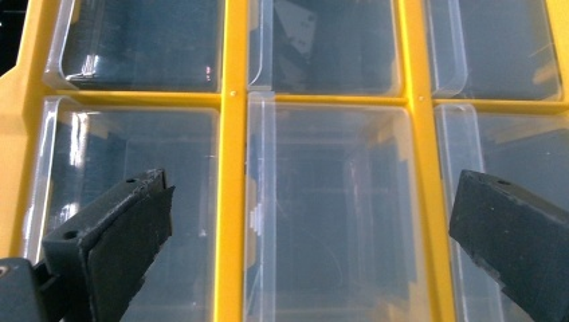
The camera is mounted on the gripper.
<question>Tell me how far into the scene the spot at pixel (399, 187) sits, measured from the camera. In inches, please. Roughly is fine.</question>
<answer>6</answer>
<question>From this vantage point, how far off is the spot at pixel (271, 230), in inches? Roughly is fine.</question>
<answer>5</answer>
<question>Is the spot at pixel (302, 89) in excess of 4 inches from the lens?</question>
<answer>yep</answer>
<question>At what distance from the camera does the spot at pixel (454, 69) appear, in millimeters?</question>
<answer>148</answer>
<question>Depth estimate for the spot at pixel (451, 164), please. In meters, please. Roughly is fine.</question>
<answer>0.14</answer>
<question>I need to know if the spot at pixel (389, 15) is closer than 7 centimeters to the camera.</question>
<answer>nope</answer>
